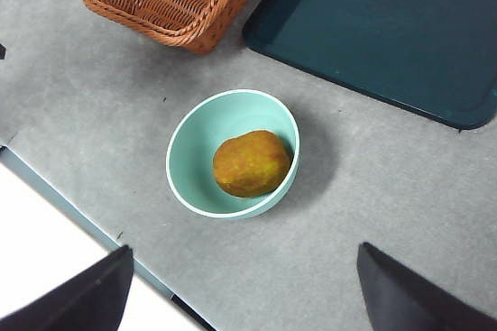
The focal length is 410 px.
Operator: do the fingertips overshoot the dark tray at (421, 34) when the gripper goes 100 millimeters forward? Answer in JSON.
Robot: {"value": false}
Operator: From the camera's view, does the teal bowl at (229, 114) sit to the right or to the left of the dark tray at (421, 34)? Answer in JSON.
Robot: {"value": "left"}
Operator: Looking from the teal bowl at (229, 114) in the image, is the dark tray at (421, 34) up or down? Answer in JSON.
Robot: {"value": "up"}
Operator: Say the robot moves its gripper 130 millimeters forward in the direction it's pointing. Would the fingertips end up past where they'd be level with the teal bowl at (229, 114)? Answer in JSON.
Robot: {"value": false}
